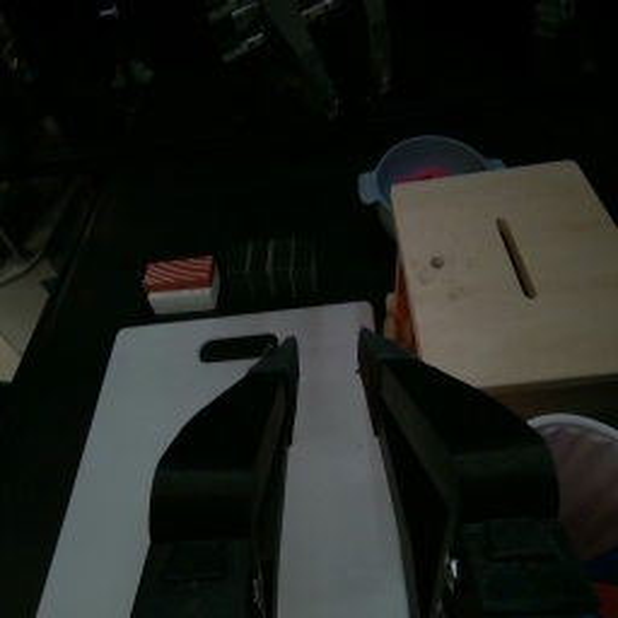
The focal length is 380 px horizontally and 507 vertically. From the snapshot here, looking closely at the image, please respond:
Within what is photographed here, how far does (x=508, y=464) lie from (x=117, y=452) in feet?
1.06

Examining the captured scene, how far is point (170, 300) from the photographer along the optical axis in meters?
0.38

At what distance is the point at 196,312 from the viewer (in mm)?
380

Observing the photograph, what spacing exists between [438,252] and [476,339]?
2.12 inches

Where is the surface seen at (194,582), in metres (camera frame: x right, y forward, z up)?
(-0.020, 0.066, -0.036)

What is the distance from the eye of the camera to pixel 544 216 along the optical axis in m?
0.24

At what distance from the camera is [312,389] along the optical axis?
1.043 feet

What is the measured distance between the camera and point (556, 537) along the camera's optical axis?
6.9 centimetres

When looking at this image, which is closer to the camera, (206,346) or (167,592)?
(167,592)

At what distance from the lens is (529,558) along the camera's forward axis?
6.6 cm

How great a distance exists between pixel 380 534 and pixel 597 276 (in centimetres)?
18.0

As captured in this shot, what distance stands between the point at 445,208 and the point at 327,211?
0.600 ft

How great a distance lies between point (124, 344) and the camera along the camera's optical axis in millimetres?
375

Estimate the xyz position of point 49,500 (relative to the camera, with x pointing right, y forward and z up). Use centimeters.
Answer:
(-21.2, 30.6, -11.8)

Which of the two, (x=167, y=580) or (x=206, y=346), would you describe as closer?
(x=167, y=580)

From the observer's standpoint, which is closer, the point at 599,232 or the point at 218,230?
the point at 599,232

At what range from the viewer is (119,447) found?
0.32m
